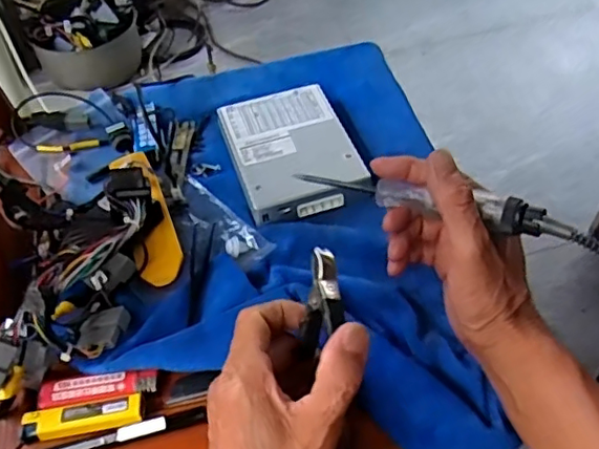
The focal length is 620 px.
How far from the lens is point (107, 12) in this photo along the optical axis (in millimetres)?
1254

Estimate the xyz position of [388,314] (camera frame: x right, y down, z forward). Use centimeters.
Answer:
(6.6, 6.7, 45.8)

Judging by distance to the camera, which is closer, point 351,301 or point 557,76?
point 351,301

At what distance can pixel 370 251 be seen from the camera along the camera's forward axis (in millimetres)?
496

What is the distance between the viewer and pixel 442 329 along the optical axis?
43.9 centimetres

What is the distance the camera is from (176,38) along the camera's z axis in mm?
1335

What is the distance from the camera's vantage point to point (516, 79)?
1323mm

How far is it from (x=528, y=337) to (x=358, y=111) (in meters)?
0.30

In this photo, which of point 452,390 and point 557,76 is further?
point 557,76

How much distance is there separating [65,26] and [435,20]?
0.81m

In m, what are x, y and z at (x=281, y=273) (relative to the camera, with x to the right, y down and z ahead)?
(-0.014, 0.038, 0.487)

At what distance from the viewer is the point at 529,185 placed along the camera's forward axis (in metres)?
1.13

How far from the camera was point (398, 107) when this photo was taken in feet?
1.98

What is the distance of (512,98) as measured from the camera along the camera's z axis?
1.31m

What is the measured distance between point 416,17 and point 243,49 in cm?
41.8

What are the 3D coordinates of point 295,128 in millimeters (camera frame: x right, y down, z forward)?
(-4, -87, 559)

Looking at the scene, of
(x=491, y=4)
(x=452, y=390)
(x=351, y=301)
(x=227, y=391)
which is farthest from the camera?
(x=491, y=4)

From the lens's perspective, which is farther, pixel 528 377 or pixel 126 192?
pixel 126 192

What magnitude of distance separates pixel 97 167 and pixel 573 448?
0.46 metres

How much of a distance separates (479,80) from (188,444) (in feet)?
3.81

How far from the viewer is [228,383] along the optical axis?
34.8 centimetres

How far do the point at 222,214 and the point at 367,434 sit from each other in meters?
0.22

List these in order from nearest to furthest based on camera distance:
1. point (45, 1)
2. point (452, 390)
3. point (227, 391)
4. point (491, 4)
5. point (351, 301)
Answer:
point (227, 391)
point (452, 390)
point (351, 301)
point (45, 1)
point (491, 4)
